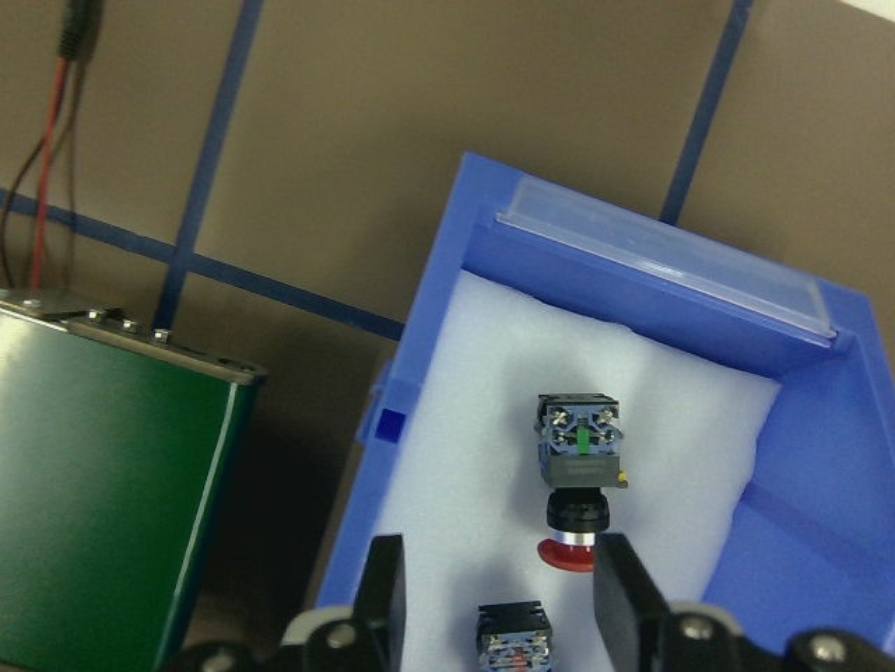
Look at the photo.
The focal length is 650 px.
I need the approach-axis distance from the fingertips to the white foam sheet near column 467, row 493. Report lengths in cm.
16.6 centimeters.
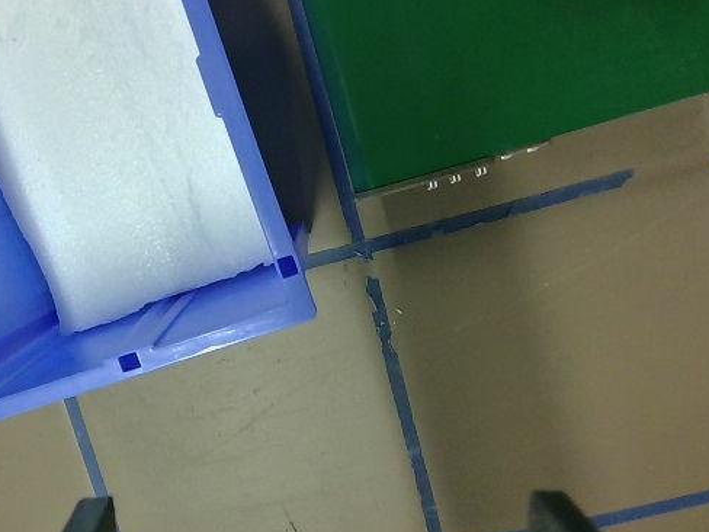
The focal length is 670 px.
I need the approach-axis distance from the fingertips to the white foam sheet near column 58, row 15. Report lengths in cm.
28.7 centimeters.
